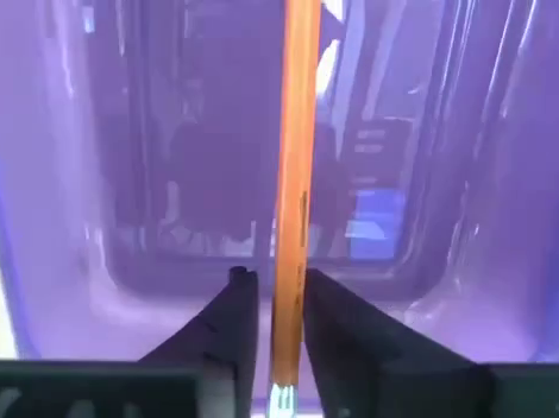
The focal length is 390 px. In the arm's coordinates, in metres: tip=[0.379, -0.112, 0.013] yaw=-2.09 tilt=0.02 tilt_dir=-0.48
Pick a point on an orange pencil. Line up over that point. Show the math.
Orange pencil: pixel (290, 249)
Where the gripper would land: (280, 281)
Gap right in the picture: about -0.001 m
Gap up in the picture: about 0.019 m
Picture right, in the arm's axes = (cos(yaw), sin(yaw)) = (cos(-2.09), sin(-2.09)) = (-0.496, -0.868)
Picture up, in the arm's axes = (-sin(yaw), cos(yaw)) = (0.868, -0.496)
Move = gap right * picture right + gap up * picture up = -0.001 * (-0.496, -0.868) + 0.019 * (0.868, -0.496) = (0.017, -0.009) m
Goal = tip + move = (0.379, -0.112) + (0.017, -0.009) = (0.396, -0.121) m
Length of the move = sqrt(0.017^2 + (-0.009)^2) = 0.019 m
Already lined up (within 0.02 m)? 0.019 < 0.02, so yes
